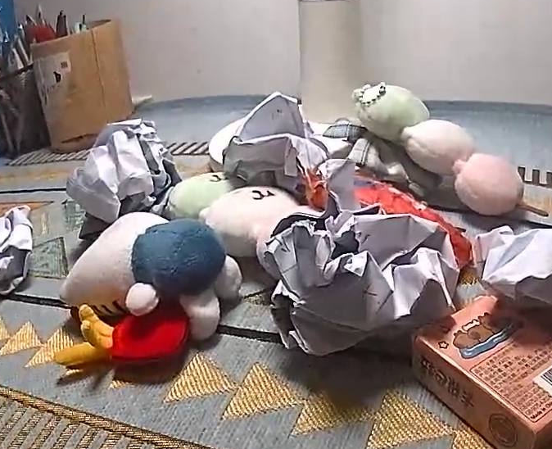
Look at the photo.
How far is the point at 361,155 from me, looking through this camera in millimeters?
around 284 millimetres

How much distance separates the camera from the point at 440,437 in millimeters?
around 149 millimetres

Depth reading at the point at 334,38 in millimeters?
around 353 millimetres

